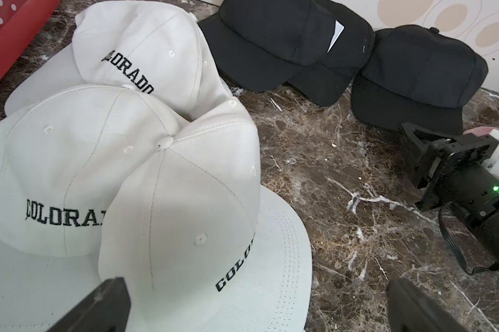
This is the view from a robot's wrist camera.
Identify whether the white brim at column 2, row 291 is left or right of the gripper in the image.
=> Left
fingertips to the white brim at column 2, row 291, forward component along the gripper's axis only, in mm? No need to be exact. Say it as you would aloud.
=> Seventy-one millimetres
